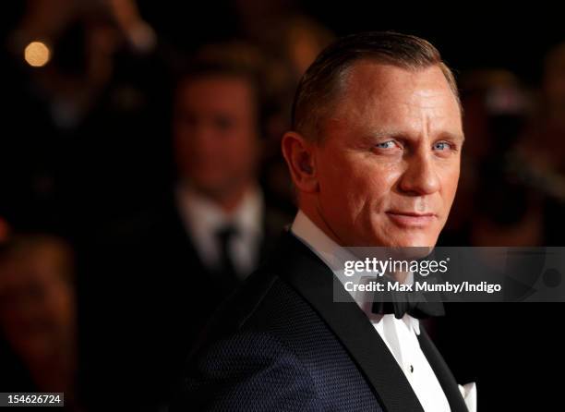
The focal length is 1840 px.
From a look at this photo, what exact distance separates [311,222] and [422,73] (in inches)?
14.9

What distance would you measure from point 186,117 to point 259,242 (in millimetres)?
598

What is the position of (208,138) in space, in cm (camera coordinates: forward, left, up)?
(755, 30, 28)

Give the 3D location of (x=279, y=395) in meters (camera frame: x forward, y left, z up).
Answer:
(3.05, 0.01, -0.31)

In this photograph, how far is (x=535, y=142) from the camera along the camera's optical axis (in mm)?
8117

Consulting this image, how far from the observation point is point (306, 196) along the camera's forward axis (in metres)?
3.67

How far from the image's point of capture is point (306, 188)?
11.9 ft

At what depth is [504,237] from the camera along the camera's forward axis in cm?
660

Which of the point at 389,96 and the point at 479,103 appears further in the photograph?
the point at 479,103

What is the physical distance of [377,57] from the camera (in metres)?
3.50

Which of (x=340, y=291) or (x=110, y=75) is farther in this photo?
(x=110, y=75)

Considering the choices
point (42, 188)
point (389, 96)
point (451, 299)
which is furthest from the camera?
point (42, 188)

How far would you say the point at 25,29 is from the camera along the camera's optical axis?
7.27m

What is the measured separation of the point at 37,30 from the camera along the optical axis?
23.8ft

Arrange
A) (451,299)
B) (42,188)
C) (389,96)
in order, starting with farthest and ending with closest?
1. (42,188)
2. (451,299)
3. (389,96)

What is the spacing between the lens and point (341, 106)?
3471 mm

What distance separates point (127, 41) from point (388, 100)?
4518 millimetres

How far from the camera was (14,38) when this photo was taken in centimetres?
718

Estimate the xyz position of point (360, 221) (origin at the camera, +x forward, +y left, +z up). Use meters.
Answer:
(3.45, -0.15, -0.03)

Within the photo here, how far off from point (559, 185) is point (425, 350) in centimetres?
337

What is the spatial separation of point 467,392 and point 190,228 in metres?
3.49

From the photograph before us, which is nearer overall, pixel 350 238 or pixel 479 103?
pixel 350 238

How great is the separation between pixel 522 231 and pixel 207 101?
1603 mm
